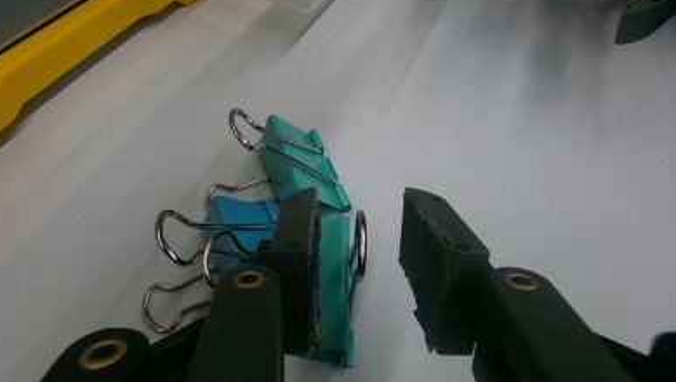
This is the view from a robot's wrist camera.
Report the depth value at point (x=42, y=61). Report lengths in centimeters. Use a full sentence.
The photo places point (x=42, y=61) at a depth of 15.9 centimeters.

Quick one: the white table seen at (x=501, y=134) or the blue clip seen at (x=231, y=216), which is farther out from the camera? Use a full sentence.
In terms of distance to the camera, between the blue clip seen at (x=231, y=216) and the white table seen at (x=501, y=134) the larger belongs to the white table.

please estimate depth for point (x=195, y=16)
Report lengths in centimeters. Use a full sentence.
In this image, the depth of point (x=195, y=16) is roughly 22.3 centimeters.

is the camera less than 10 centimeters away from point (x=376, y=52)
No.

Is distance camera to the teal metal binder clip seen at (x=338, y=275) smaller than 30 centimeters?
Yes.

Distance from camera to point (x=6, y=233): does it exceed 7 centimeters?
Yes.

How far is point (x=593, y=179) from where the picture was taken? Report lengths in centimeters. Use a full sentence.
Point (x=593, y=179) appears at a camera distance of 18.3 centimeters.

